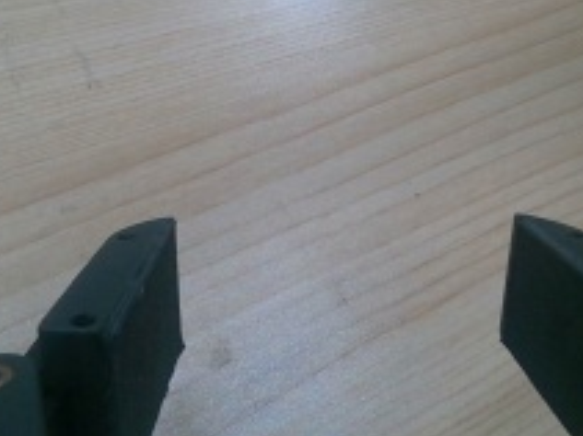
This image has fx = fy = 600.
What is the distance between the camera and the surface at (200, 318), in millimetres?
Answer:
149mm
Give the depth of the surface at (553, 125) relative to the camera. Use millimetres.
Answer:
200mm
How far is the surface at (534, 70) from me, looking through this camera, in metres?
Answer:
0.21m
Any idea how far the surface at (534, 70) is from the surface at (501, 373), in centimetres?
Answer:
11cm
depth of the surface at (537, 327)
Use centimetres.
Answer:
9cm
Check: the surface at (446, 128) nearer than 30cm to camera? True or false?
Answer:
true
